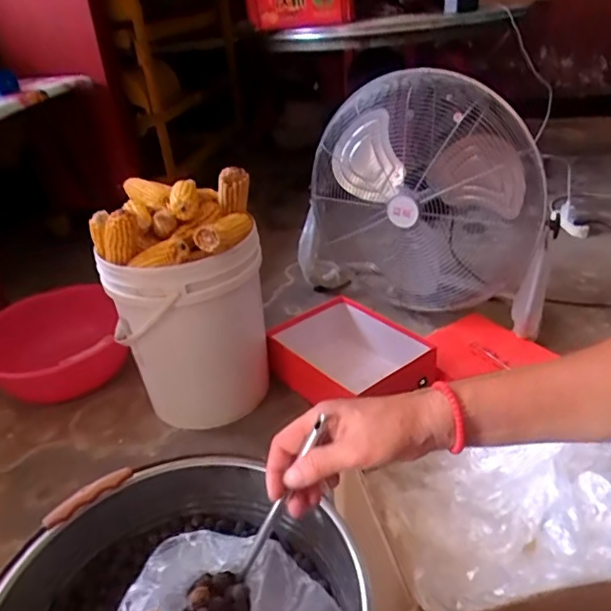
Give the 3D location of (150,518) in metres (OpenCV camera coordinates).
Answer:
(-0.172, 0.236, 0.583)

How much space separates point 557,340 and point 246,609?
3.243ft

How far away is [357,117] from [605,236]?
3.036ft

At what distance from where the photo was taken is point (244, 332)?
97.6 centimetres

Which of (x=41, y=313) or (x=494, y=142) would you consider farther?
(x=41, y=313)

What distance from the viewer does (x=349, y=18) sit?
1.62m

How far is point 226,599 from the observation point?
0.42 meters

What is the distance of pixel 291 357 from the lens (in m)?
1.12

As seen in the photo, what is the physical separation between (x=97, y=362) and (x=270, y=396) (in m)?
0.38

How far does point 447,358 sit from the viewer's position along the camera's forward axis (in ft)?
3.53

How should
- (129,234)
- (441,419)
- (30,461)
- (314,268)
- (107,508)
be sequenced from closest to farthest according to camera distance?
(441,419)
(107,508)
(129,234)
(30,461)
(314,268)

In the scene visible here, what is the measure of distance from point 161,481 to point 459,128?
2.805 ft

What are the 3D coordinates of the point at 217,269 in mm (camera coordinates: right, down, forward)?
(-147, -60, 879)

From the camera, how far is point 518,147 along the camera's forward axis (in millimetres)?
1051

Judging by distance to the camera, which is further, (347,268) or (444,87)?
(347,268)

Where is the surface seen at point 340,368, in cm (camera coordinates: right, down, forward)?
(7.4, 13.5, 112.6)

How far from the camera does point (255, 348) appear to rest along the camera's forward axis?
1.01 metres

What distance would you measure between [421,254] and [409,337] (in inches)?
8.55

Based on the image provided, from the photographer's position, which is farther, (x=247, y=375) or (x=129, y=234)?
(x=247, y=375)

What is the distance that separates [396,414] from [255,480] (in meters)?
0.26

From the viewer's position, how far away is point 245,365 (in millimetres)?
1017

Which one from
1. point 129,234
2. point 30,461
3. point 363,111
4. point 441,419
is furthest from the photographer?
point 363,111

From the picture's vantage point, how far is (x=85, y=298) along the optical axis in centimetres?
127.5
